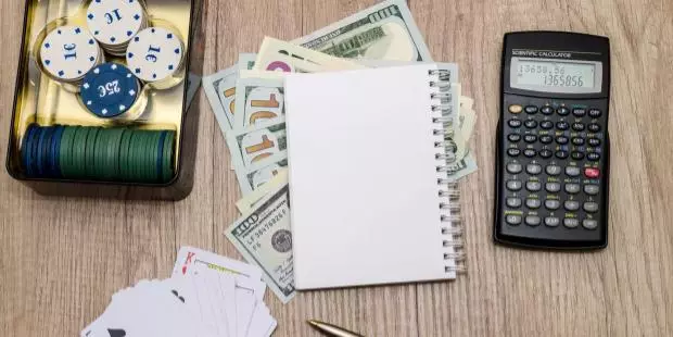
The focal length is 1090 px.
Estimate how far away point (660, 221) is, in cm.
74.9
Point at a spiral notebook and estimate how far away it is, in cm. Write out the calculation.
Pixel: (370, 177)
Opposite edges: (364, 71), (377, 282)
Apparent size = sqrt((377 - 364)^2 + (282 - 71)^2) = 211 px
Real size ≈ 14.5 cm
Depth = focal length * real size / apparent size = 1090 * 14.5 / 211 = 74.9 cm
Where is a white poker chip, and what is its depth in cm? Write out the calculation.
Pixel: (154, 54)
Opposite edges: (128, 66), (180, 41)
Apparent size = sqrt((180 - 128)^2 + (66 - 41)^2) = 58 px
Real size ≈ 3.9 cm
Depth = focal length * real size / apparent size = 1090 * 3.9 / 58 = 73.3 cm
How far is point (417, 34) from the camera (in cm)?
77.2
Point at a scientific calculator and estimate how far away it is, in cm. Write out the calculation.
Pixel: (553, 140)
Opposite edges: (550, 247), (557, 32)
Apparent size = sqrt((557 - 550)^2 + (247 - 32)^2) = 215 px
Real size ≈ 14.8 cm
Depth = focal length * real size / apparent size = 1090 * 14.8 / 215 = 75.0 cm
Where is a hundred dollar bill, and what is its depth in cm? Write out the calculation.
Pixel: (268, 241)
Opposite edges: (261, 200), (283, 302)
Apparent size = sqrt((283 - 261)^2 + (302 - 200)^2) = 104 px
Real size ≈ 7.2 cm
Depth = focal length * real size / apparent size = 1090 * 7.2 / 104 = 75.5 cm
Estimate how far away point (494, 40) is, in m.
0.774
